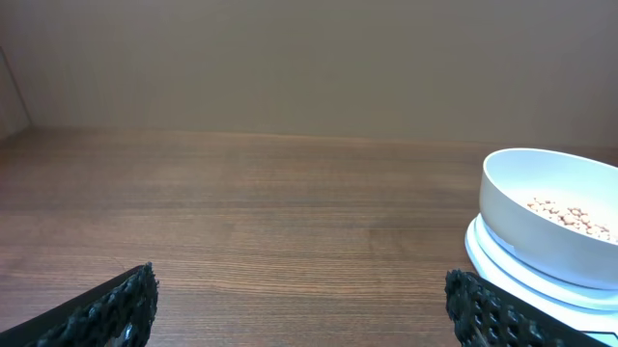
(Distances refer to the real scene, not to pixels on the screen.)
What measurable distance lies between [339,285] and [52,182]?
422 millimetres

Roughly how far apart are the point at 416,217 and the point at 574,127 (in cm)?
46.3

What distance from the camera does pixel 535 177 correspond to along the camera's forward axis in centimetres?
36.1

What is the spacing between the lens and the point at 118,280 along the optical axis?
0.263 ft

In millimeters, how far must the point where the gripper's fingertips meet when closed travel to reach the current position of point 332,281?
227

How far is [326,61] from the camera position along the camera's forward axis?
0.550 m

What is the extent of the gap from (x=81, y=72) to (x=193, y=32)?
224 millimetres

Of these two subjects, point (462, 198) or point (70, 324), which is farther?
point (462, 198)

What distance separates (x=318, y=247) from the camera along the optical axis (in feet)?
1.147

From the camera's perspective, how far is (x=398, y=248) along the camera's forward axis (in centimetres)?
35.5

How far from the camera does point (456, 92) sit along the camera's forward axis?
578 mm

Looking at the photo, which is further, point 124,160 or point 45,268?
point 124,160

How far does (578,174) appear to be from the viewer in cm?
34.5

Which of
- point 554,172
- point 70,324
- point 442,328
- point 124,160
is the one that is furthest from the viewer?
point 124,160

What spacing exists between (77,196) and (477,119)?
676mm

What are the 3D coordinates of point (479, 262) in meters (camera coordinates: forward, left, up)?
(0.318, -0.173, -0.090)

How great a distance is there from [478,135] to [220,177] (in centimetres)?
50.1

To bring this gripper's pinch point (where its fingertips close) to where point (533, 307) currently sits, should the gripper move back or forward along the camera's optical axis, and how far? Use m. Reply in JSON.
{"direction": "back", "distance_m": 0.025}

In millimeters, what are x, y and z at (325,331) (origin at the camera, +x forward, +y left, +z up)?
(263, -13, -132)

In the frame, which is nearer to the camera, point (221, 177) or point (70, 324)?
point (70, 324)

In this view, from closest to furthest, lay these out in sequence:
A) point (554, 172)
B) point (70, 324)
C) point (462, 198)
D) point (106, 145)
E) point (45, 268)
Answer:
1. point (70, 324)
2. point (45, 268)
3. point (554, 172)
4. point (462, 198)
5. point (106, 145)

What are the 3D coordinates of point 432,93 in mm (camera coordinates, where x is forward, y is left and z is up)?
(578, -226, 151)

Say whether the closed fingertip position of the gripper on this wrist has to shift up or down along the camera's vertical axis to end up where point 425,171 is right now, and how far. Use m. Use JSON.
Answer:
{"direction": "up", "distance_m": 0.039}

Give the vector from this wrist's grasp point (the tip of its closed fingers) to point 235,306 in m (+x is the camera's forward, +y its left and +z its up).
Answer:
(0.184, 0.066, -0.085)

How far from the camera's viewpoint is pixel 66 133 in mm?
575

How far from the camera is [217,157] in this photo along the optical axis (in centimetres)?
52.0

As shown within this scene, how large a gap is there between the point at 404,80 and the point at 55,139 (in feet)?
2.079
